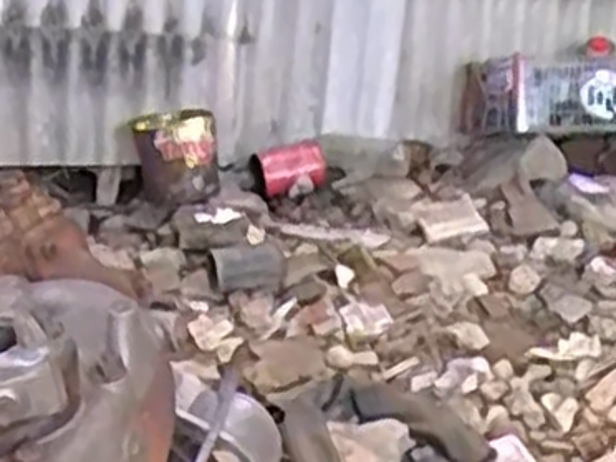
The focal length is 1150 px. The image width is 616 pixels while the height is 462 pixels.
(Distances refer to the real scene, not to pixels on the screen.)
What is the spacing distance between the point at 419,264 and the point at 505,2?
714mm

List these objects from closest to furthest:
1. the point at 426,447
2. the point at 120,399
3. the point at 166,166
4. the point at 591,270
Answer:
the point at 120,399
the point at 426,447
the point at 591,270
the point at 166,166

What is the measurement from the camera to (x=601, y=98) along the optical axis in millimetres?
2296

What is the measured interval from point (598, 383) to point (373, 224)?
0.609 meters

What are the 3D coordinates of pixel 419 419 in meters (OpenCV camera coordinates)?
(0.150, 0.254, 1.549)

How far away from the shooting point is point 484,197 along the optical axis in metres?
2.232

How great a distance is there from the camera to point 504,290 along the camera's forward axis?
1.954 meters

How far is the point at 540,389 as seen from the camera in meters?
1.674

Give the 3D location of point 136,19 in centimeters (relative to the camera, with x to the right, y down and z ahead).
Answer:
(-33.2, -40.9, 223.4)

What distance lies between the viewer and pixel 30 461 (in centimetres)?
51.7

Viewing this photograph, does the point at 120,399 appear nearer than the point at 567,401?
Yes

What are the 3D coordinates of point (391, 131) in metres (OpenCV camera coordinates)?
(0.179, -0.213, 2.529)

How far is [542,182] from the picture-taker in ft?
7.310

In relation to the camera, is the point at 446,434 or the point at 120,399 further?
the point at 446,434

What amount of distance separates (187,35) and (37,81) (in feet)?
1.023

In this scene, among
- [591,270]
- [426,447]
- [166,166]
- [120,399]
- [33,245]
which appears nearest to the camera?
[120,399]

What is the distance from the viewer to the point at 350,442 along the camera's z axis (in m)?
1.490

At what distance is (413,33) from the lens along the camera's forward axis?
2.441 meters

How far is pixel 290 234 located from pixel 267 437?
119.7cm

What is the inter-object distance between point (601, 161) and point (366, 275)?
66.1 cm

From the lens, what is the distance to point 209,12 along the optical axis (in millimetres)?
2289

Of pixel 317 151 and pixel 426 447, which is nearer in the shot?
pixel 426 447

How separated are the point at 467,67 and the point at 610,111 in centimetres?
32.0
